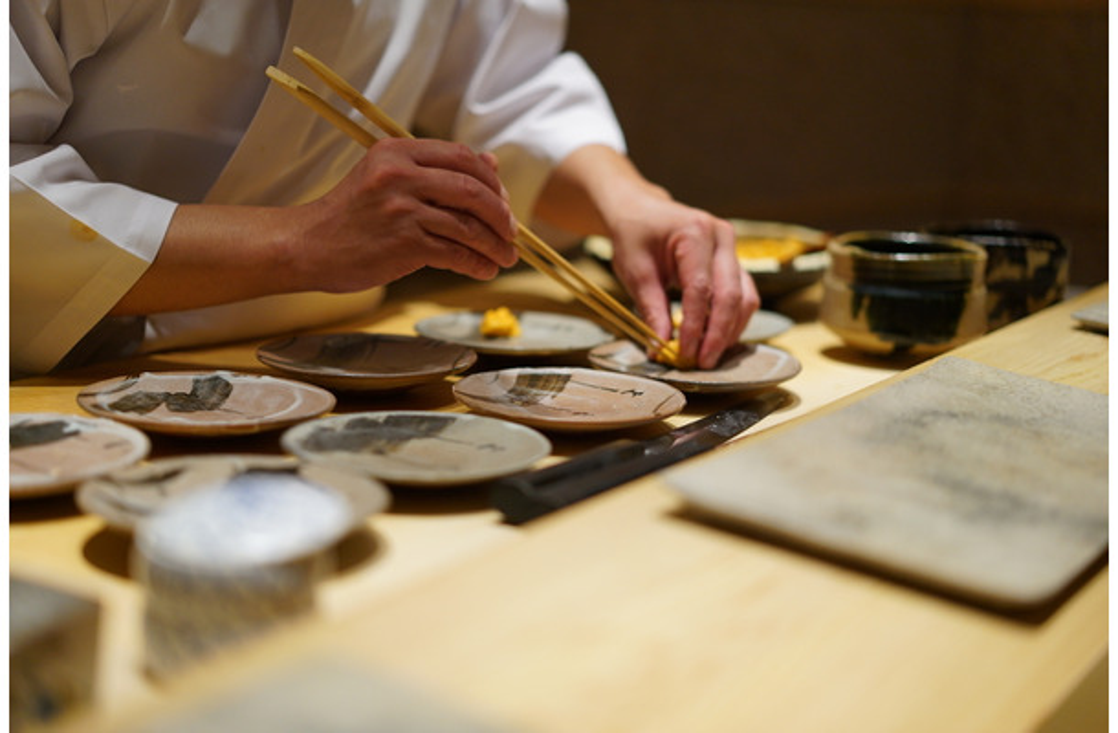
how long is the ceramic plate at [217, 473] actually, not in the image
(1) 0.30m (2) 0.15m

2

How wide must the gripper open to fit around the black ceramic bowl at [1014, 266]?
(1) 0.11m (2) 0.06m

1

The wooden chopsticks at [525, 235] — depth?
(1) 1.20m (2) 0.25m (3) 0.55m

1

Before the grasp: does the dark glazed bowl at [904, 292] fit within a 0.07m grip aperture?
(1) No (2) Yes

1

